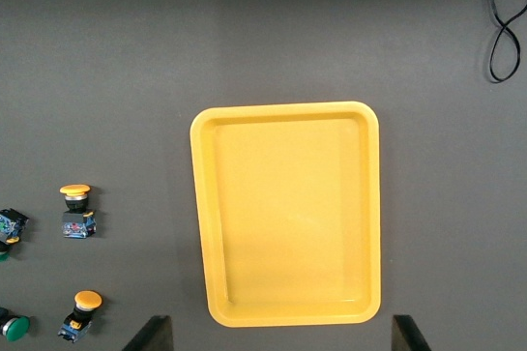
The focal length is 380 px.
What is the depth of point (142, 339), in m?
0.13
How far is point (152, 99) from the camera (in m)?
0.55
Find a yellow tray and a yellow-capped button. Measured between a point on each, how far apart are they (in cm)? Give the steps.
Yellow tray: at (287, 173), depth ≈ 56.4 cm
Yellow-capped button: at (87, 299), depth ≈ 59.4 cm
Offset across the image ≈ 37.8 cm
Depth offset = 59.4 - 56.4 = 3.0 cm
Straight-line distance = sqrt(offset across the image^2 + depth offset^2) = sqrt(37.8^2 + 3.0^2) = 37.9 cm
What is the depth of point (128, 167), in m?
0.57
